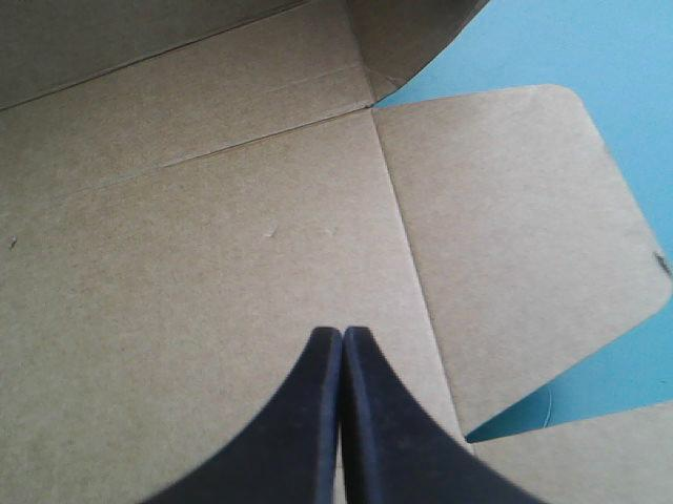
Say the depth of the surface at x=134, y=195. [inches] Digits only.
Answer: 13.9
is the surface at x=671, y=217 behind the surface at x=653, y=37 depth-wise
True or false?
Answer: False.
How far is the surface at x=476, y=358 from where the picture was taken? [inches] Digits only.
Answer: 10.4
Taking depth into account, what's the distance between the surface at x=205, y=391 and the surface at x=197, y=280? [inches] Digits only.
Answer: 2.7
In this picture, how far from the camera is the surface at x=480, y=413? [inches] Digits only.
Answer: 9.9
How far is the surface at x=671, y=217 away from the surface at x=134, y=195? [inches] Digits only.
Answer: 13.6
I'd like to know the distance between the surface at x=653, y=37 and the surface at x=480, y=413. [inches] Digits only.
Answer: 14.5
